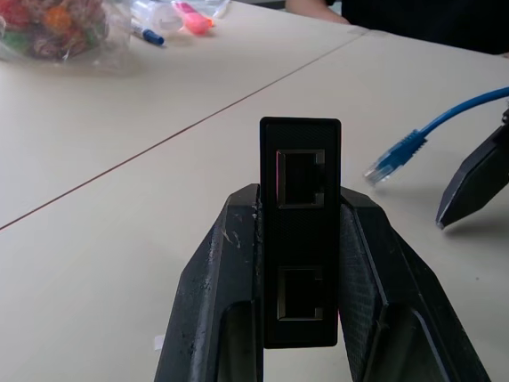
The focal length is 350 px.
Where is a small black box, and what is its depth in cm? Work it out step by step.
Pixel: (301, 222)
Endpoints: (300, 117), (300, 347)
Span in the image = 347 − 117 = 230 px
Actual span ≈ 5.3 cm
Depth = focal length × actual span / span in the image = 350 × 5.3 / 230 = 8.1 cm
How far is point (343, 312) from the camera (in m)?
0.08
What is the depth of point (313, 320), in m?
0.08
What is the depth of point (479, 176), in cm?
19.8
